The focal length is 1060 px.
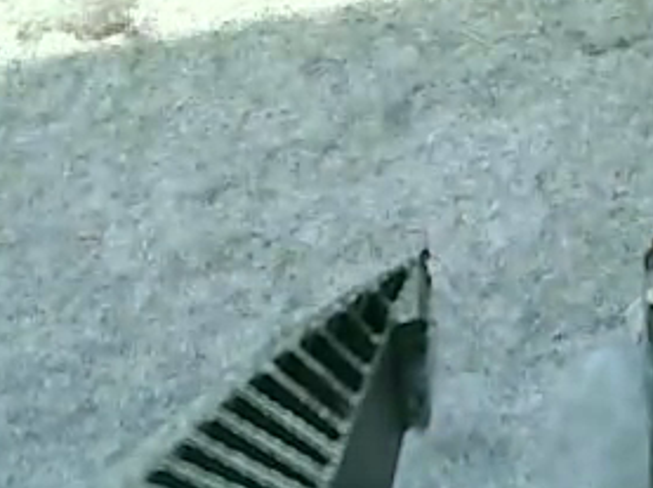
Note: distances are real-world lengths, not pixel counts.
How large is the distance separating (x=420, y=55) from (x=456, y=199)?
0.04 m

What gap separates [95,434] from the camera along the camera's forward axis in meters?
0.24

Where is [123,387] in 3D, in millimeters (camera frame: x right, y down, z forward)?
(-44, 31, 246)

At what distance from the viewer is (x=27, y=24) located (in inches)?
12.17

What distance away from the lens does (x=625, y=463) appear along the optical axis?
8.33 inches

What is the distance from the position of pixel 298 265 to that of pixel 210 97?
0.06m

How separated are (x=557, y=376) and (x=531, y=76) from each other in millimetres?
79

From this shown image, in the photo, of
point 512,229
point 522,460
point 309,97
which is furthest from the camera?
point 309,97

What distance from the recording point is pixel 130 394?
0.24 meters

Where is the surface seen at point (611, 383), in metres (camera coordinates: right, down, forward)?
(0.059, 0.029, 0.220)

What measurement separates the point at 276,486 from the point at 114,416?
0.493 ft

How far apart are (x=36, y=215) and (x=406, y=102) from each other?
0.314ft

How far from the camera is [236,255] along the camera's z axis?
256mm

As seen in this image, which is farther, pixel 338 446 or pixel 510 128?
pixel 510 128

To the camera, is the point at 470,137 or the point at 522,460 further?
the point at 470,137

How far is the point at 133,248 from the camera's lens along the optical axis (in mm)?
264

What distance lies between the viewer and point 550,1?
27.1cm

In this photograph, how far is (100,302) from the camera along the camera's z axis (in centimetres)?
25.9

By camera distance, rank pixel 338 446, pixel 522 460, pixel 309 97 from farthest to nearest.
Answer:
pixel 309 97, pixel 522 460, pixel 338 446

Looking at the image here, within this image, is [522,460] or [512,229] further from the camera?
[512,229]

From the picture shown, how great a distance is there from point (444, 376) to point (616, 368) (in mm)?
36

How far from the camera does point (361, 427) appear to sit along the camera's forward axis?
11.2 centimetres

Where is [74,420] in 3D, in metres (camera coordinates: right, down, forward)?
(-0.054, 0.038, 0.246)
